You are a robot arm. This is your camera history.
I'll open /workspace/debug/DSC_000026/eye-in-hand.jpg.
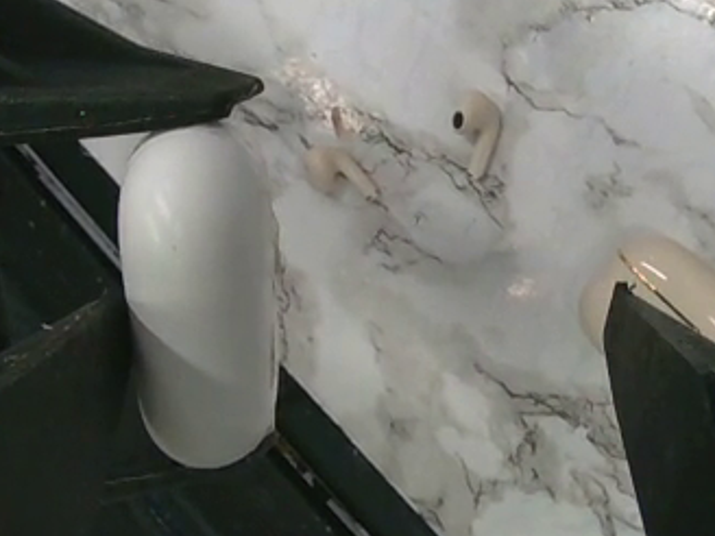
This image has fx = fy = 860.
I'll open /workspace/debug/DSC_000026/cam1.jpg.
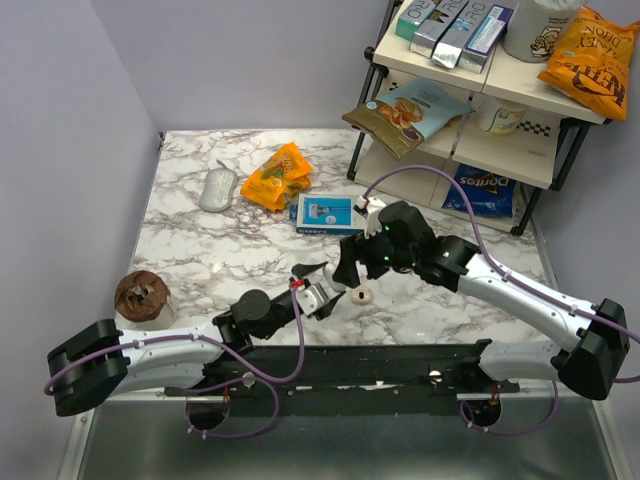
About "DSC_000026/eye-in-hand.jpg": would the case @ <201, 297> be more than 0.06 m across nope
